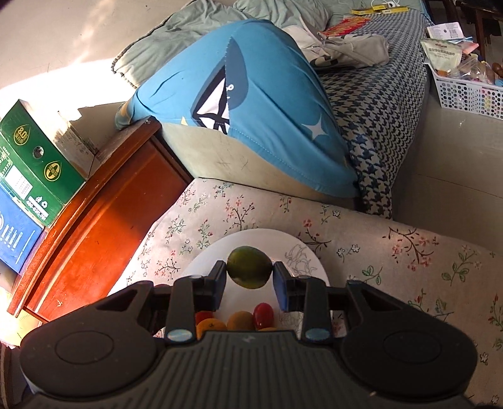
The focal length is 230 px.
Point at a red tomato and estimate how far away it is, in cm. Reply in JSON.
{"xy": [263, 315], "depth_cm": 19.8}
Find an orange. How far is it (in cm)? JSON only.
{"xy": [240, 320], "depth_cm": 20.0}
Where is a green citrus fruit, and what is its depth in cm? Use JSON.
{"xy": [249, 266], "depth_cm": 13.6}
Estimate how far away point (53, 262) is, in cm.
30.7
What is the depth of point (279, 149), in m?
0.229
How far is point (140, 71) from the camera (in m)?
0.501
